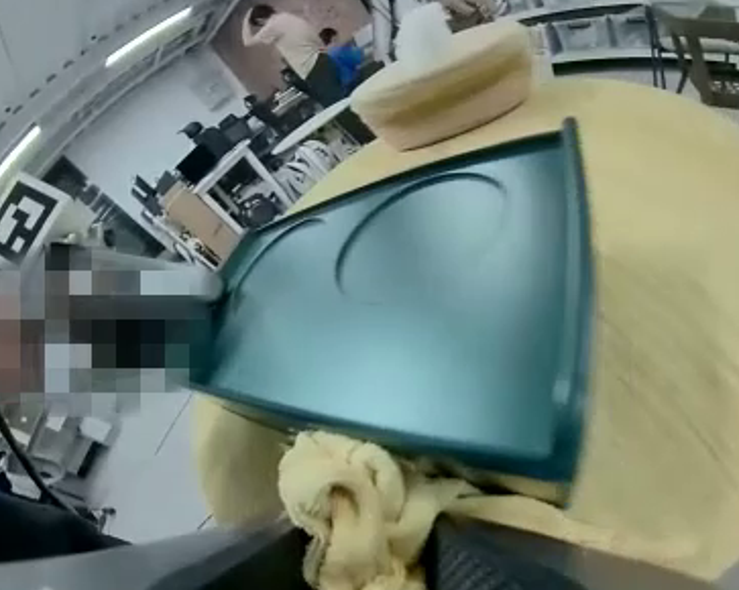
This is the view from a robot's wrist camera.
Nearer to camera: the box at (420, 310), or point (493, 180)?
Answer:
The box at (420, 310)
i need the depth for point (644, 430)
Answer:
0.094 metres
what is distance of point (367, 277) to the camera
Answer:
0.141 metres
